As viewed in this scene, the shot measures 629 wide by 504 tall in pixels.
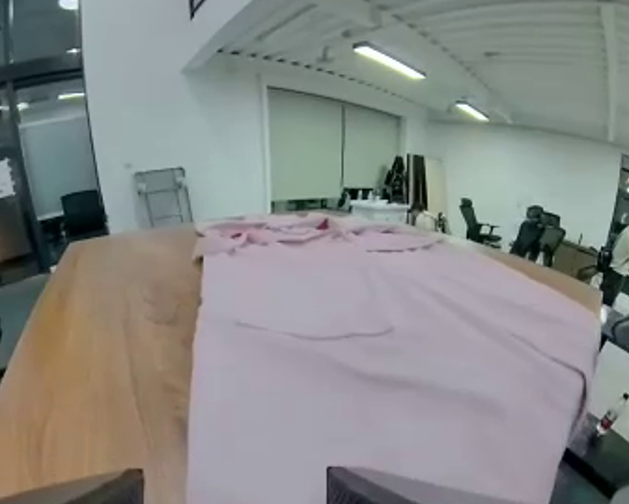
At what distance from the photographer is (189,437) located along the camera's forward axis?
126 millimetres

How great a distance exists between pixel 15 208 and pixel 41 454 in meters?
4.248

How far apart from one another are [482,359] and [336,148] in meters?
5.666

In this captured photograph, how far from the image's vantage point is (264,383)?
0.583ft

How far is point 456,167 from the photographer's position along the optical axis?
21.212 feet

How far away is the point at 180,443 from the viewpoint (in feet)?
0.407

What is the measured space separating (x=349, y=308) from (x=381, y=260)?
21.9 centimetres

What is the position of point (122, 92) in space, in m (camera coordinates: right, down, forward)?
(-2.147, -2.138, 2.915)

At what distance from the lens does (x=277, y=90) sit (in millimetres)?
4481

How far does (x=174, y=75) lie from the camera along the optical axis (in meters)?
3.294

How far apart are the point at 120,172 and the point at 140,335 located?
3746 mm

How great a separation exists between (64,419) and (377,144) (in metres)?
6.695

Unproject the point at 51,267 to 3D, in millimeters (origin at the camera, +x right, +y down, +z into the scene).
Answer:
(-3441, -21, 2776)

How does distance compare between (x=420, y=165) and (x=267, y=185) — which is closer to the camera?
(x=267, y=185)

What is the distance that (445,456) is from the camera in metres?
0.135

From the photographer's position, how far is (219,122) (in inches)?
150.54

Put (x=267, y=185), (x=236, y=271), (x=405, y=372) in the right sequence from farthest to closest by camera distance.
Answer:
(x=267, y=185) > (x=236, y=271) > (x=405, y=372)

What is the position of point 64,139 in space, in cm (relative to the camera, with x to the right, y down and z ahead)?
(-298.0, -170.3, 276.1)

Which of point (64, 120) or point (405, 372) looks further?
point (64, 120)

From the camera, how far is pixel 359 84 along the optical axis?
17.593 ft

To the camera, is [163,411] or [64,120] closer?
[163,411]

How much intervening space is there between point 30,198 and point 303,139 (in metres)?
4.219

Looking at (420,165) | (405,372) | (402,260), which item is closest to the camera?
(405,372)
